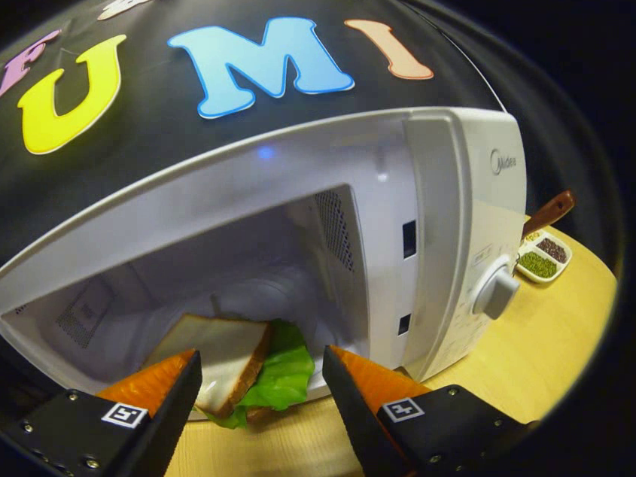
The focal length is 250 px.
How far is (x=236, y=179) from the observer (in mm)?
87

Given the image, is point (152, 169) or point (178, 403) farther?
point (152, 169)

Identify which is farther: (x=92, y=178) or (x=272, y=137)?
(x=92, y=178)

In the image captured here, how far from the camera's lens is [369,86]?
454mm

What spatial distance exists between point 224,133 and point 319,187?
1.262ft

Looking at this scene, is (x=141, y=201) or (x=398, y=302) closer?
(x=141, y=201)

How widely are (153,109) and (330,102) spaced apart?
35.3 centimetres

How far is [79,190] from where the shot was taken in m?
0.295

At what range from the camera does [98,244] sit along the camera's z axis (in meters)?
0.073

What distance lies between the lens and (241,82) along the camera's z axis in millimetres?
362

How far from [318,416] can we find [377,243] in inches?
7.56

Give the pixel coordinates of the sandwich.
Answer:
(242, 372)

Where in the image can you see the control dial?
(494, 292)

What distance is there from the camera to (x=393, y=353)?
7.13 inches

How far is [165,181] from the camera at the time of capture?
76 millimetres

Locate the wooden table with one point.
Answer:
(528, 360)

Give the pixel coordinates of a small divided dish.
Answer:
[542, 256]

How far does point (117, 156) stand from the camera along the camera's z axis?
31.3cm

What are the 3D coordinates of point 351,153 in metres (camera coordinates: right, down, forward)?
(0.016, -0.041, 0.098)

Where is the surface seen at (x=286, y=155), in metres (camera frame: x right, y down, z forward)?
(-0.011, -0.037, 0.089)

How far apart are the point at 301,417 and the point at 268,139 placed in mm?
251

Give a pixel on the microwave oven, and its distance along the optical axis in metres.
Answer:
(438, 203), 0.112 metres
